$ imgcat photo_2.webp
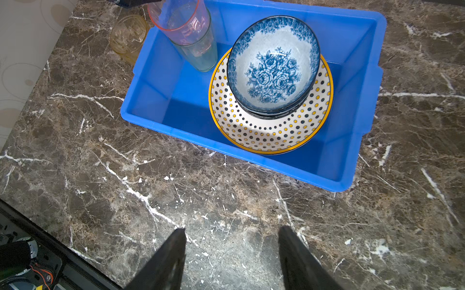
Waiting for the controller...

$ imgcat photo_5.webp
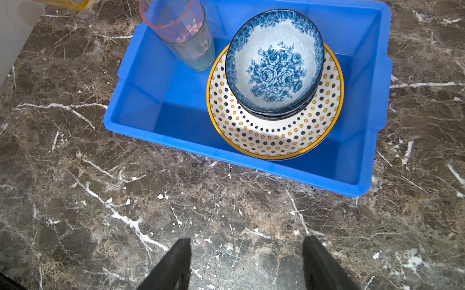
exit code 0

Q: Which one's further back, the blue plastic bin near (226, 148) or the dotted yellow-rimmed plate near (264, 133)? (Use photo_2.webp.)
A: the dotted yellow-rimmed plate
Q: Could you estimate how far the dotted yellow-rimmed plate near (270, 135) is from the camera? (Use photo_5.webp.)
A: approx. 30.3 centimeters
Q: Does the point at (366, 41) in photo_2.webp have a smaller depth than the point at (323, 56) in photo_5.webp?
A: no
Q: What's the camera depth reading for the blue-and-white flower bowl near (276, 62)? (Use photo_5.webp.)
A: approx. 27.0 centimeters
